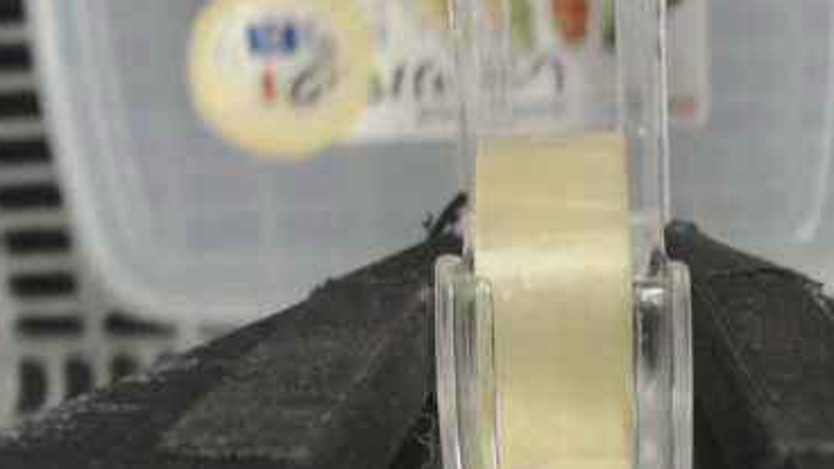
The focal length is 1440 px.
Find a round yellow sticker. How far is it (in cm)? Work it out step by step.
Location: (282, 41)
Edges: (189, 64), (368, 64)
Size in pixels = 368 - 189 = 179 px
Real size ≈ 4.2 cm
Depth = focal length · real size / size in pixels = 1440 · 4.2 / 179 = 33.8 cm
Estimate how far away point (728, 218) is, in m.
0.374
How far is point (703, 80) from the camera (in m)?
0.363
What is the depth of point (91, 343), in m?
0.439
